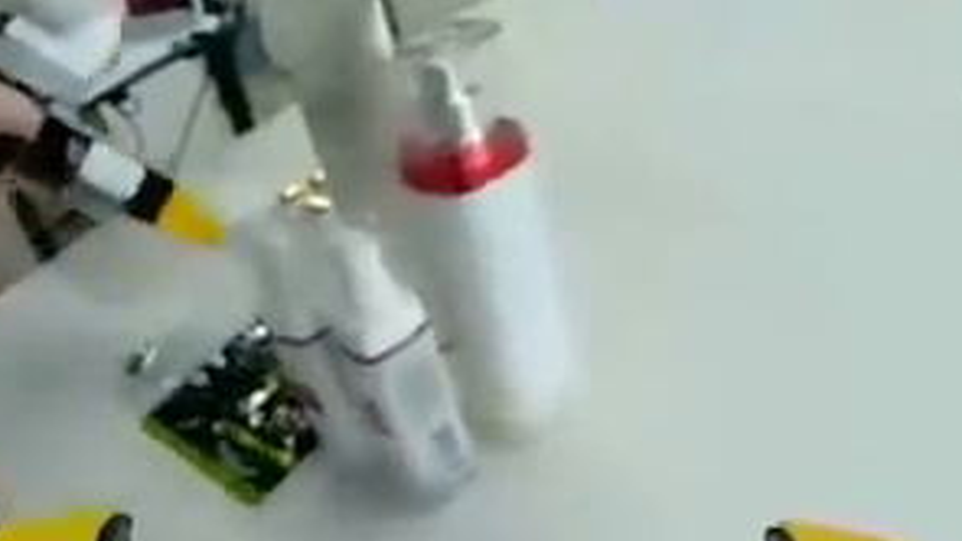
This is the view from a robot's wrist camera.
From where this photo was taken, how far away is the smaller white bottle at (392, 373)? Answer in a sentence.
Relative to the camera, the smaller white bottle at (392, 373) sits at a depth of 0.218 meters.
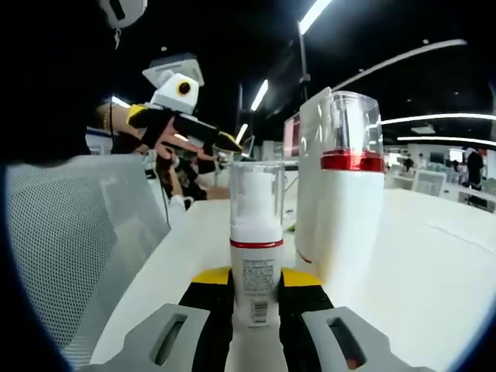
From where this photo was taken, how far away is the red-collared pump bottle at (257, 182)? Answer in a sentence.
Relative to the camera, the red-collared pump bottle at (257, 182) sits at a depth of 0.079 meters.
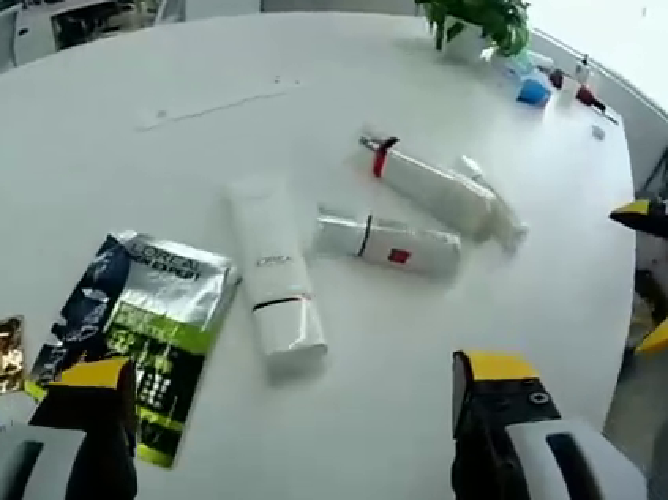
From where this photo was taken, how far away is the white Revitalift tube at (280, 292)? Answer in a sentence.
Relative to the camera, the white Revitalift tube at (280, 292) sits at a depth of 0.203 meters.
